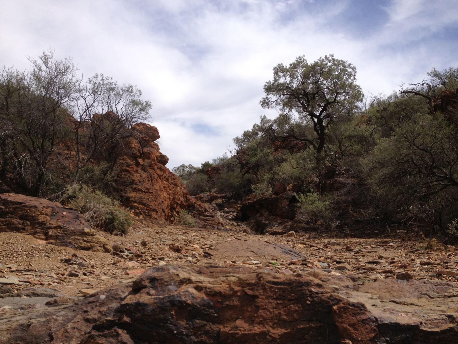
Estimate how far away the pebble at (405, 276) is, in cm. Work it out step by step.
Opposite edges: (395, 276), (415, 276)
Actual size ≈ 22.6 cm
Apparent size = 415 - 395 = 20 px
Focal length ≈ 370 px
Distance from the camera = focal length · actual size / apparent size = 370 · 22.6 / 20 = 418.1 cm
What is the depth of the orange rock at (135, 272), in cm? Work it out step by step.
Opposite edges: (126, 273), (145, 270)
Actual size ≈ 27.9 cm
Apparent size = √((145 - 126)² + (273 - 270)²) = 19 px
Distance from the camera = focal length · actual size / apparent size = 370 · 27.9 / 19 = 543.3 cm
